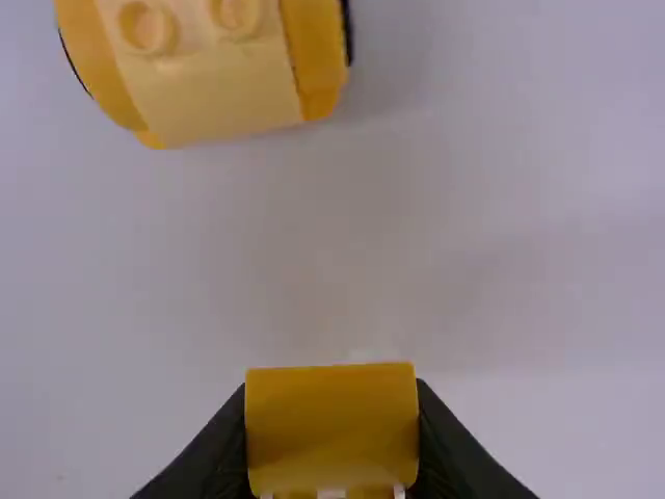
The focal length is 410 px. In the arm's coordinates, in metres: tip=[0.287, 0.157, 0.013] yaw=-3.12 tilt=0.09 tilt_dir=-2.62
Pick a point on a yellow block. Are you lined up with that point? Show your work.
Yellow block: pixel (333, 426)
Where the gripper would land: (336, 403)
Gap right in the picture ≈ -0.002 m
Gap up in the picture ≈ 0.011 m, ignoring height (the point only appears below the landing spot because of the viewpoint)
Picture right, in the arm's axes = (cos(yaw), sin(yaw)) = (cos(-3.12), sin(-3.12)) = (-1.000, -0.022)
Picture up, in the arm's axes = (-sin(yaw), cos(yaw)) = (0.022, -1.000)
Move = gap right · picture right + gap up · picture up = -0.002 · (-1.000, -0.022) + 0.011 · (0.022, -1.000) = (0.002, -0.011) m
Goal = tip + move = (0.287, 0.157) + (0.002, -0.011) = (0.289, 0.146) m
Length of the move = √(0.002² + (-0.011)²) = 0.011 m
Lined up (within 0.02 m)? 0.011 < 0.02, so yes
